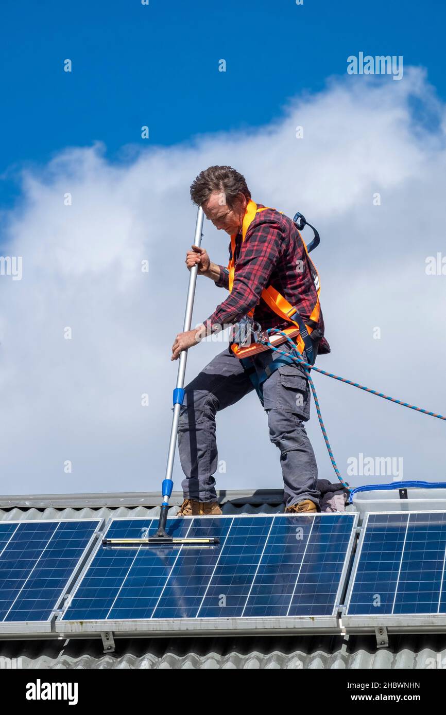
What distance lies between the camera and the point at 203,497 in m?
7.96

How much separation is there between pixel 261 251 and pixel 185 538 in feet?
6.99

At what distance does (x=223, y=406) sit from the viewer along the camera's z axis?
8133mm

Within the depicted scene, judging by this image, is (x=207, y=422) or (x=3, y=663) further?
(x=207, y=422)

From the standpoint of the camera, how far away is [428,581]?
6.05 metres

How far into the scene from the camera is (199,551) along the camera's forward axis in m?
6.83

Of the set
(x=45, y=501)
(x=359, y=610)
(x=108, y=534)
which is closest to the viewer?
(x=359, y=610)

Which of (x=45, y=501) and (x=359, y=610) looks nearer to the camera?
(x=359, y=610)

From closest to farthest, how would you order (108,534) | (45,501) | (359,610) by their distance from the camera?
(359,610)
(108,534)
(45,501)

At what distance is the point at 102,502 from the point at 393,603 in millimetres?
3962

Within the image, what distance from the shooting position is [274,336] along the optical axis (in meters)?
7.66

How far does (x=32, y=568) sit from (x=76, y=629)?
0.82m

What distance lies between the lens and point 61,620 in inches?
252

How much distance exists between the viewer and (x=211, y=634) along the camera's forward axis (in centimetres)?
617

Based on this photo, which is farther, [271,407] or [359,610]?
[271,407]

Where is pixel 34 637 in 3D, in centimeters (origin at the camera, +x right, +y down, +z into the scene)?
(-119, 176, 643)

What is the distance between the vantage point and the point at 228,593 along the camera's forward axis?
6297 millimetres

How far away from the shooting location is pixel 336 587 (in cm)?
617

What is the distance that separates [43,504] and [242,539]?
319cm

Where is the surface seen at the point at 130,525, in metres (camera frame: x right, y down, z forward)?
(-0.67, 1.20, 7.30)

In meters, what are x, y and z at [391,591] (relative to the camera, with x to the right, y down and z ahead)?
(1.00, 1.39, 6.04)

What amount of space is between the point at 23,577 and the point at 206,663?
149 cm

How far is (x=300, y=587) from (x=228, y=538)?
0.80 metres
